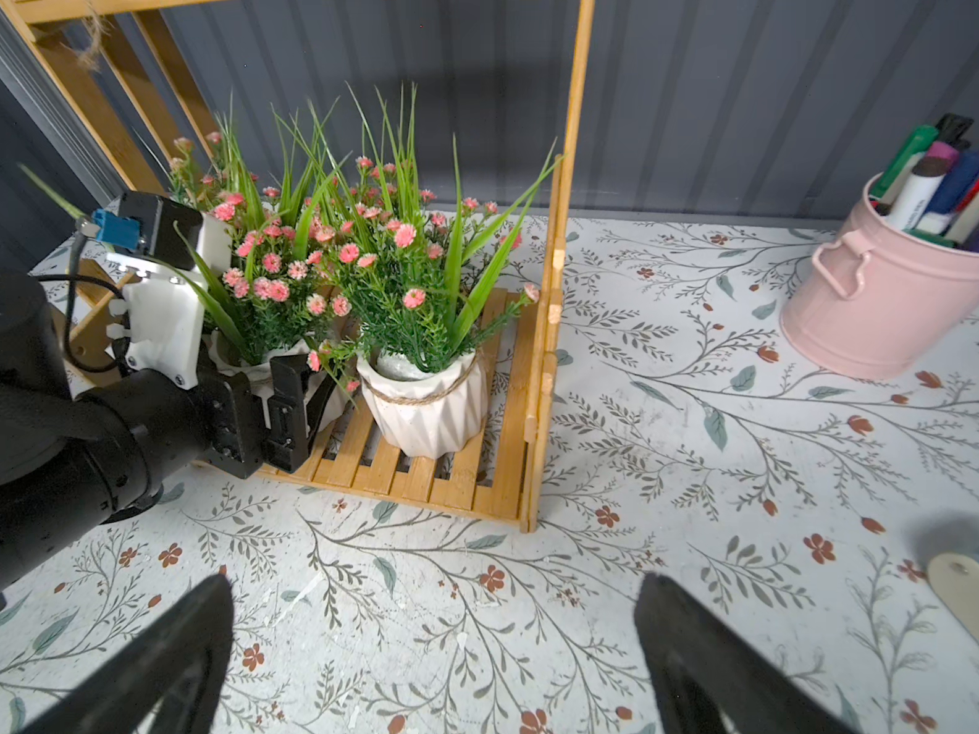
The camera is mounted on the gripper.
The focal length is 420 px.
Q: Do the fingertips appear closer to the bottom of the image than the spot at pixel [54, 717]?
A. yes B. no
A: B
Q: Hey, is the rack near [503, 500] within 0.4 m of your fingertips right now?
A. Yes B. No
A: A
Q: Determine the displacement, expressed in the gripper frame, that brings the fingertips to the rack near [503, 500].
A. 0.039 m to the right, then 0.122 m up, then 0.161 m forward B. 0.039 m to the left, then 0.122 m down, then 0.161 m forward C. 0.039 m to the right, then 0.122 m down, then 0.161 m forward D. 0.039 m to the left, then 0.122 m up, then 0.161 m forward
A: C
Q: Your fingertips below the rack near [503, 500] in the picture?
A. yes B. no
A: A
